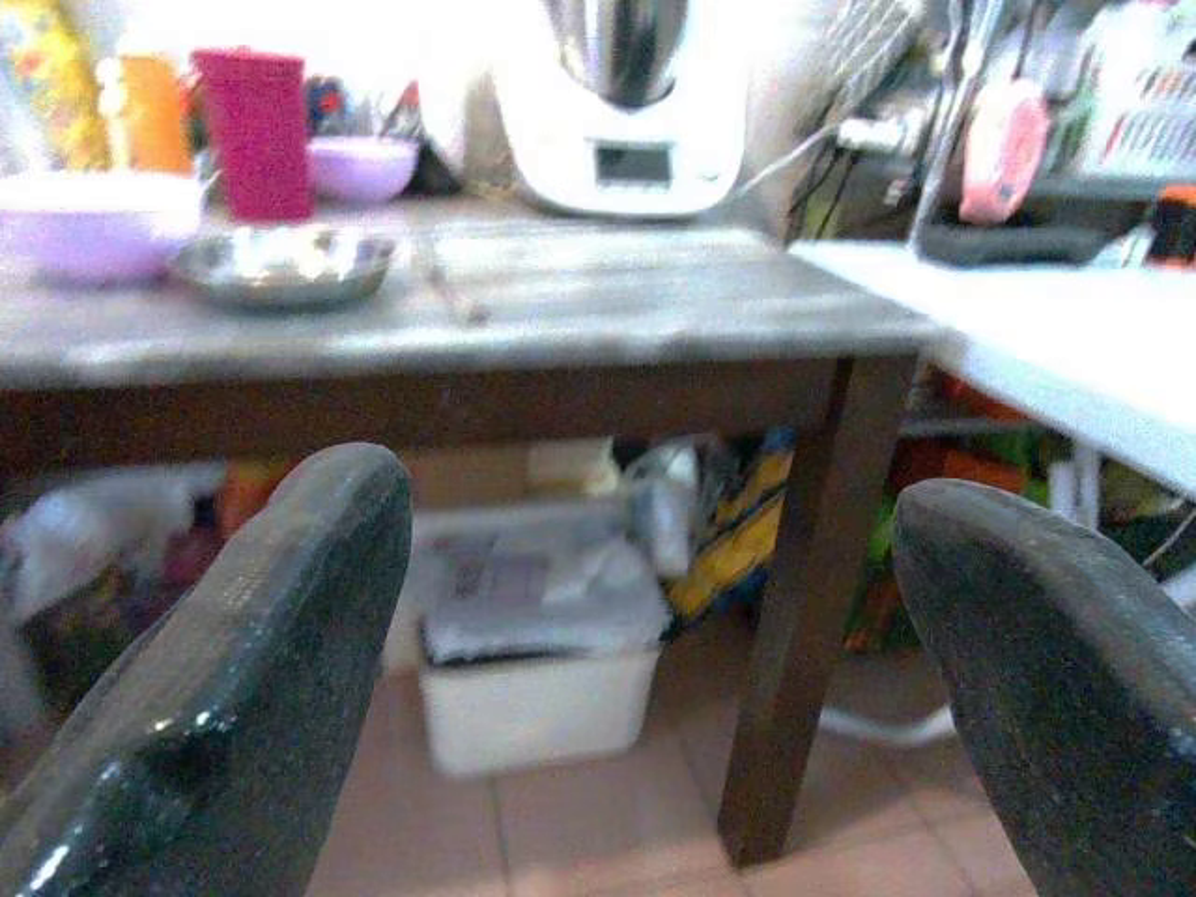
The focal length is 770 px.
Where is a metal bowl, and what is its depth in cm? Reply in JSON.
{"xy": [284, 262], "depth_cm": 55.2}
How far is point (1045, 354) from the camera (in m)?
0.54
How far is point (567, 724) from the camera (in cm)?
98.1
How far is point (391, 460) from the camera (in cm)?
9.6
